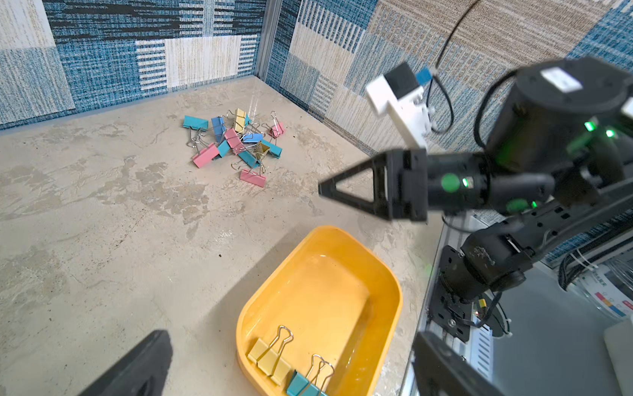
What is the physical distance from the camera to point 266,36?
808 millimetres

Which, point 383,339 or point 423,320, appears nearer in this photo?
point 383,339

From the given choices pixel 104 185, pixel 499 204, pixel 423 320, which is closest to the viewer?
pixel 499 204

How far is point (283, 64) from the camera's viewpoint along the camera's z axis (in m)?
0.83

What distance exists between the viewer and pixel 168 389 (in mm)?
263

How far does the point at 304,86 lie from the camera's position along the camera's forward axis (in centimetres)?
82.6

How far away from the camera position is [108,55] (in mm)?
469

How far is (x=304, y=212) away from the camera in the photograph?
1.686 ft

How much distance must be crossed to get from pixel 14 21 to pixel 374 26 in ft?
2.27

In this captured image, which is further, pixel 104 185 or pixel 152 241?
pixel 104 185

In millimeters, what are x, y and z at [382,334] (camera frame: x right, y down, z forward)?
(85, 170, 347)

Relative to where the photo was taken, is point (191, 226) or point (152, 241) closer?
point (152, 241)

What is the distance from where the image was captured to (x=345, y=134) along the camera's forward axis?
2.690 ft

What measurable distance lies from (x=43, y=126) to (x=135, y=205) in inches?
9.89

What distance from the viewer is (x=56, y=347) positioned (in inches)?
9.71

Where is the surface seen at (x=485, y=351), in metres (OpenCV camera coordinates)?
(0.283, 0.243, 0.456)

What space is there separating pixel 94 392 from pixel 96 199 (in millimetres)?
419

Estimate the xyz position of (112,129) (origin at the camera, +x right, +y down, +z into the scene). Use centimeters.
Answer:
(-39.7, -12.4, 46.0)

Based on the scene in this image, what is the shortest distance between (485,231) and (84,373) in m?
0.57

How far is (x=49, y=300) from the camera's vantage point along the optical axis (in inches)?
10.53

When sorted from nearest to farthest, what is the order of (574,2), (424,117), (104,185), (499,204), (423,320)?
(499,204) < (424,117) < (104,185) < (423,320) < (574,2)

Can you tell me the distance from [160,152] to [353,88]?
543 millimetres

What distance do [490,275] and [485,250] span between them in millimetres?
39
